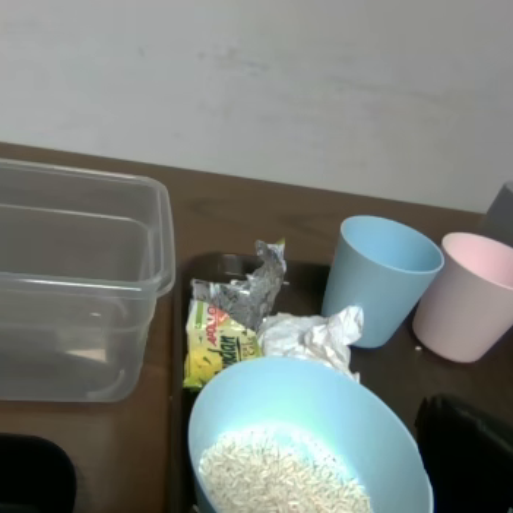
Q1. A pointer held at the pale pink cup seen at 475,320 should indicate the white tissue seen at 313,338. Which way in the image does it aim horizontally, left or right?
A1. left

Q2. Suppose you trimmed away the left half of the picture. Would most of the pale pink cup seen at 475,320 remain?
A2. yes

